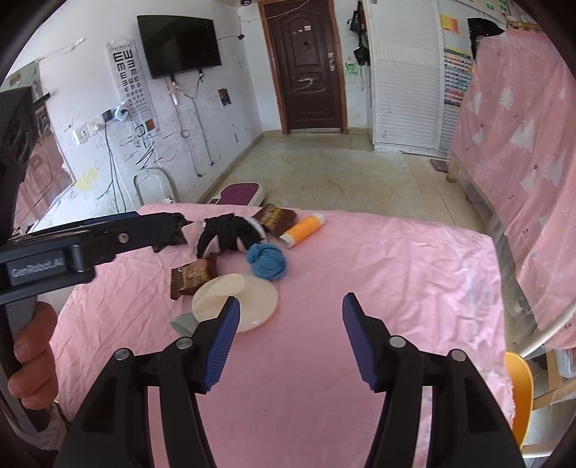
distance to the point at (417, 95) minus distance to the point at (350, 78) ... -48.8 cm
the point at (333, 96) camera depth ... 228.0 cm
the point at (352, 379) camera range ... 13.3 cm
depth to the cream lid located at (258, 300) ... 18.2 cm
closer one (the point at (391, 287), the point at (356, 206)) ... the point at (391, 287)
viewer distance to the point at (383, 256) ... 20.4 cm
